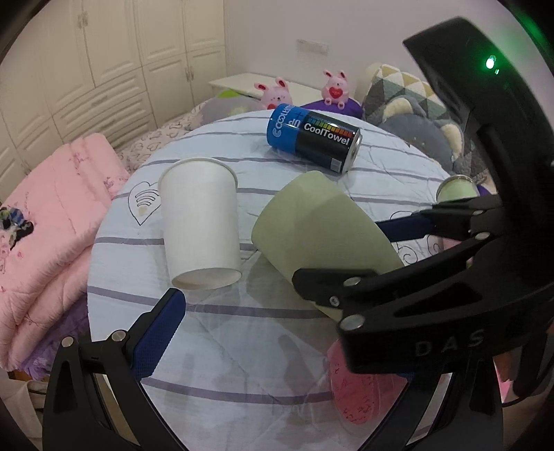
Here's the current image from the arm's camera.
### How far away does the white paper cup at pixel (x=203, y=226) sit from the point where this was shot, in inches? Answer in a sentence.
The depth is 5.4 inches.

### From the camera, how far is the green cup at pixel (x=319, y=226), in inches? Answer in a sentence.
The depth is 4.6 inches.

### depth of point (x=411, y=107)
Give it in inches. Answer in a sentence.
The depth is 23.9 inches.

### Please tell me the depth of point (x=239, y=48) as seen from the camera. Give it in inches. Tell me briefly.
Roughly 52.3 inches.

